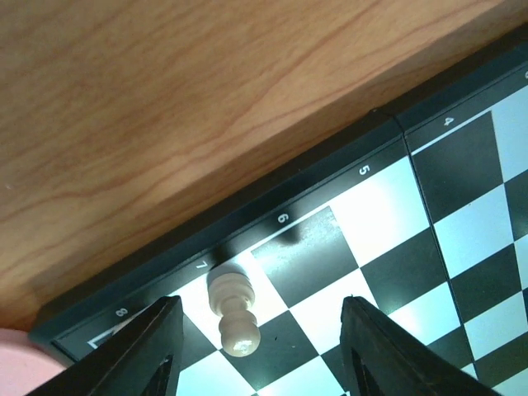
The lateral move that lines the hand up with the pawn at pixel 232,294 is 1 cm left.
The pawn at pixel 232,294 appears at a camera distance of 10 cm.
